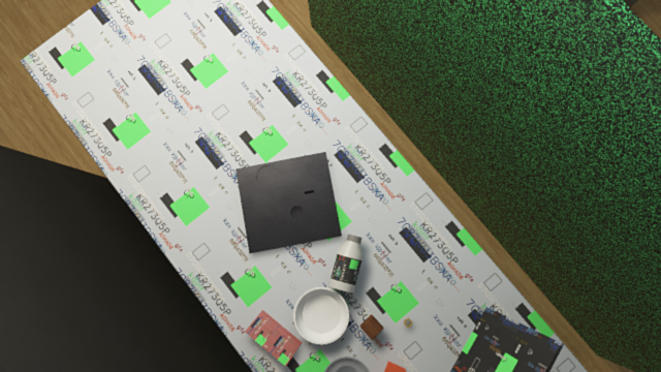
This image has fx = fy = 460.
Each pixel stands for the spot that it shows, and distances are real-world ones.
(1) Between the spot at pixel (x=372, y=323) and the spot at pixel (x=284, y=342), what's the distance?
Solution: 18.1 cm
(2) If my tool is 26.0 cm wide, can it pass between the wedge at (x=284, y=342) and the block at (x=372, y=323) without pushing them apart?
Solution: No
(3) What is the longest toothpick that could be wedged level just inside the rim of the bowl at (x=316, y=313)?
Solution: 10.3 cm
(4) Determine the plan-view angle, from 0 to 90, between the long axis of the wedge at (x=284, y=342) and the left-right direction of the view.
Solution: 38°
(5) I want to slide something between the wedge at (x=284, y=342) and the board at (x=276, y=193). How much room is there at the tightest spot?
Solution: 11.7 cm
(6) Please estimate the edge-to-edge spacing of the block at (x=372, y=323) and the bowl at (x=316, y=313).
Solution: 2.6 cm
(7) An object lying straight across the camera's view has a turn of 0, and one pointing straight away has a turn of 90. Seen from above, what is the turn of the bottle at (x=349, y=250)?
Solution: 75°
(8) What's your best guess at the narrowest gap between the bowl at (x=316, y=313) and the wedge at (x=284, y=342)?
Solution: 2.3 cm
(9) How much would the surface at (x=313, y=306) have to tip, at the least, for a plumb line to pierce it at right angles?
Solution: 0°
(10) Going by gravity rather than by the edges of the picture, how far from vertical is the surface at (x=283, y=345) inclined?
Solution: 63°
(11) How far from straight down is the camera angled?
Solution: 8°
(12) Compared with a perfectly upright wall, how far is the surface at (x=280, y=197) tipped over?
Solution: 90°
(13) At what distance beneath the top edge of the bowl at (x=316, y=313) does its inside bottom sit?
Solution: 2.3 cm
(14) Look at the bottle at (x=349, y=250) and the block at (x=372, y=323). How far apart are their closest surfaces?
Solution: 5.8 cm
